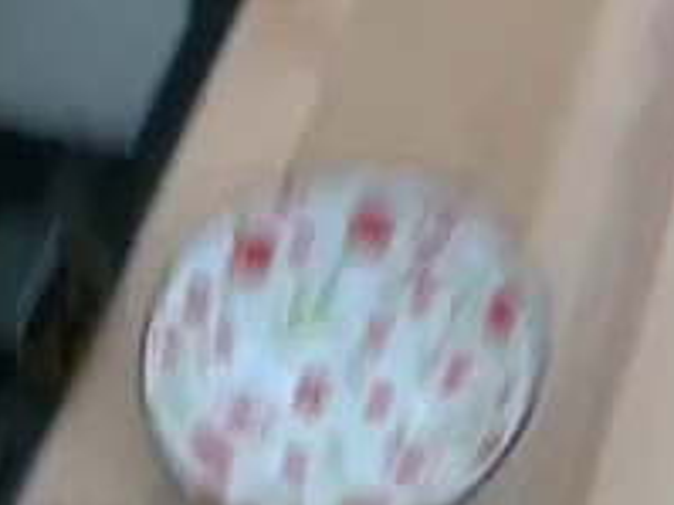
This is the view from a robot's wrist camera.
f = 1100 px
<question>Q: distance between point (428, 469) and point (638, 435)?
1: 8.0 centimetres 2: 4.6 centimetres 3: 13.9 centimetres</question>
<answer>1</answer>
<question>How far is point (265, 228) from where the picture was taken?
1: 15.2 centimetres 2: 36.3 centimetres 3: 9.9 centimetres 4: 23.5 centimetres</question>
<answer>2</answer>
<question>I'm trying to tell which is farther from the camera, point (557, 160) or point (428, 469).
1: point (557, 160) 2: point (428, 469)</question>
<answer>1</answer>
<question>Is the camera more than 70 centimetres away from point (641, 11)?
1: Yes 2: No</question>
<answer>2</answer>
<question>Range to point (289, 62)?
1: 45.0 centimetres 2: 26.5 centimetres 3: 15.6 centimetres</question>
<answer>1</answer>
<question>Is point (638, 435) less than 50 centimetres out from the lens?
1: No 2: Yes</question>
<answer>2</answer>
